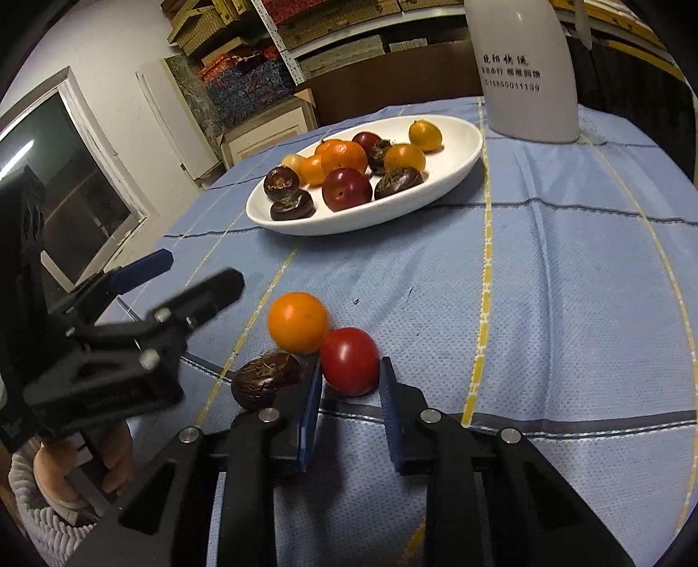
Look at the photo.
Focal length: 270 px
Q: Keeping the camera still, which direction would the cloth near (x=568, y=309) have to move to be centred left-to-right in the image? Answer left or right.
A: left
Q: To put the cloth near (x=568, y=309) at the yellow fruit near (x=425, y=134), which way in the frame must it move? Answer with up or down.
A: up
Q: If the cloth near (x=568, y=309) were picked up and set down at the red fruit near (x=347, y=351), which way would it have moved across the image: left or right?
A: left
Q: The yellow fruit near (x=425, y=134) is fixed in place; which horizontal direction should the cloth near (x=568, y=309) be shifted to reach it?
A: left
